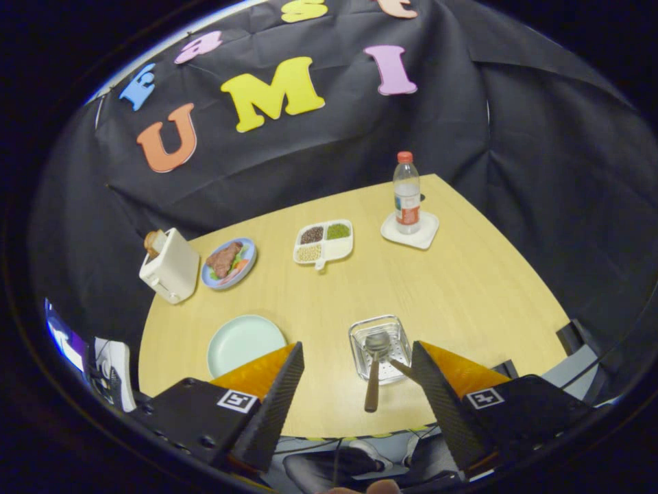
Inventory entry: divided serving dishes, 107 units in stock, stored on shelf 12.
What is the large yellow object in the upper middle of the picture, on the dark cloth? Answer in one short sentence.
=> It is a yellow letter M.
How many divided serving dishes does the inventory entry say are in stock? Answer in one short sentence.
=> The entry says 107 units are in stock.
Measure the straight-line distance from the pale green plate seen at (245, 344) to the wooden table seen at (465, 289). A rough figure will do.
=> 465mm
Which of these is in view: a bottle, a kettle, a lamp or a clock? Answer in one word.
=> Bottle
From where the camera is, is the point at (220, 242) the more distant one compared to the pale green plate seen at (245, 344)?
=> yep
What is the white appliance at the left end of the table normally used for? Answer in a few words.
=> Toasting bread
